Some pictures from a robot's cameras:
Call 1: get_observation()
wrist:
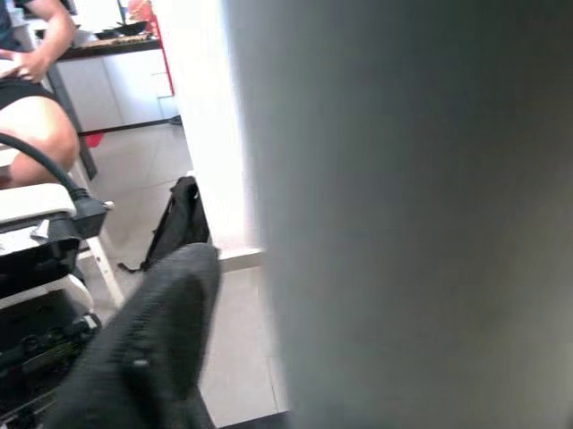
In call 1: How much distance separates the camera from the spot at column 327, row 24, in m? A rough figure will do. 0.11
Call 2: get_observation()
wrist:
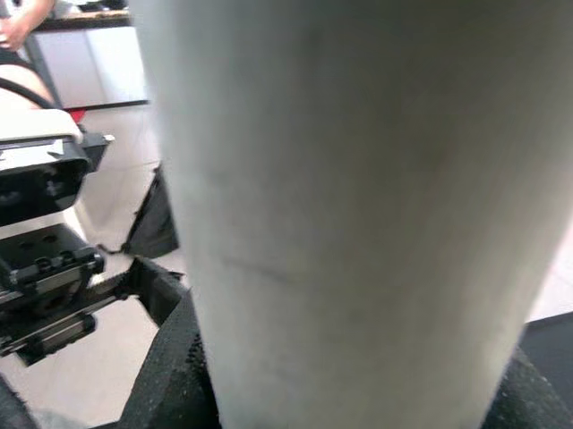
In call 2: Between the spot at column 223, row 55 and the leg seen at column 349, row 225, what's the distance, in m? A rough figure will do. 0.03
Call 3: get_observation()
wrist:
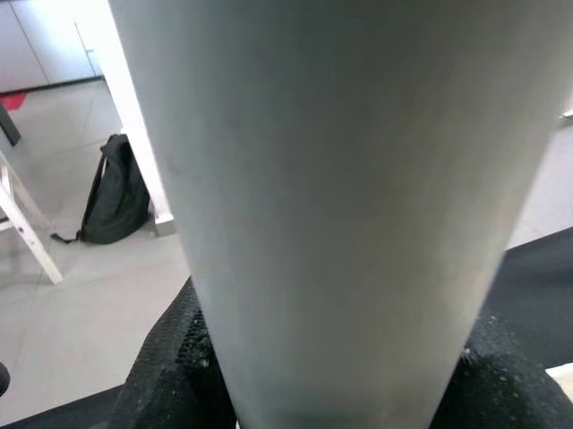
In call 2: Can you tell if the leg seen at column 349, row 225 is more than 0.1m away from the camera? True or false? False
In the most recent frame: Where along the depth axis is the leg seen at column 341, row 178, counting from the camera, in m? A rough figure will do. 0.04
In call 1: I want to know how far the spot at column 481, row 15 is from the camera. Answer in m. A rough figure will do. 0.09
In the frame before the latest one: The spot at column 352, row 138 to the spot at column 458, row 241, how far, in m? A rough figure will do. 0.02
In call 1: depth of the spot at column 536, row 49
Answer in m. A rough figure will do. 0.09
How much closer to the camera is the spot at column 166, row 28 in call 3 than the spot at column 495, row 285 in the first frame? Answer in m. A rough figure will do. 0.04
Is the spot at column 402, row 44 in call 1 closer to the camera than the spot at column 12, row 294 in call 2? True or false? True
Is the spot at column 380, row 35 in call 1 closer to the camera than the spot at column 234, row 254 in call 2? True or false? False
